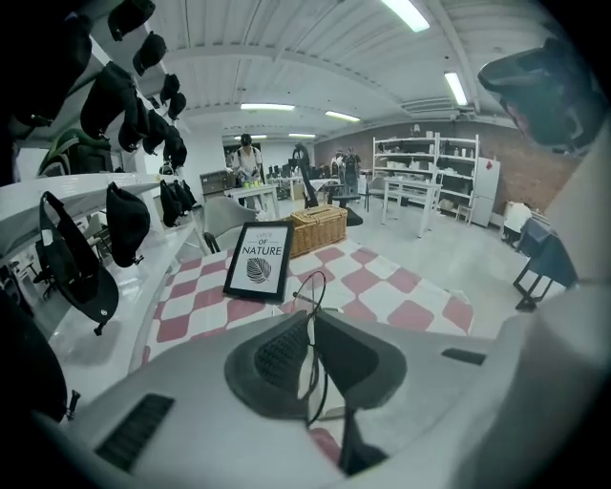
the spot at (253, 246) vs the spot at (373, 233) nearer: spot at (253, 246)
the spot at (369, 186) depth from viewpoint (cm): 285
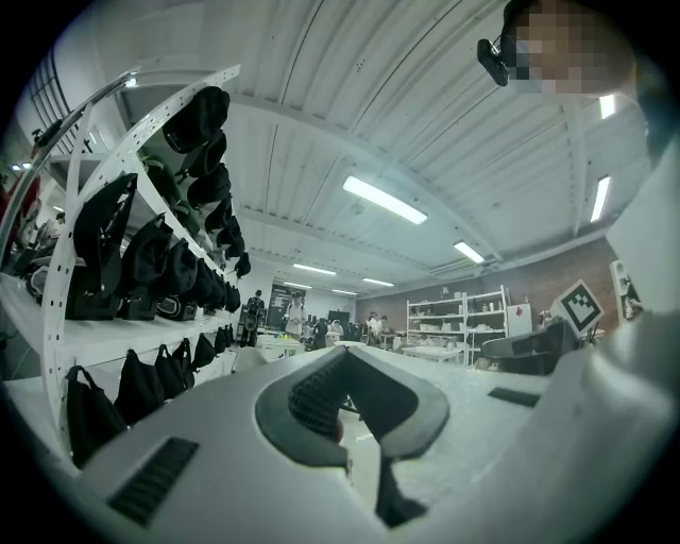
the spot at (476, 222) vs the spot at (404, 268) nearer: spot at (476, 222)
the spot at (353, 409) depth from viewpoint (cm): 152
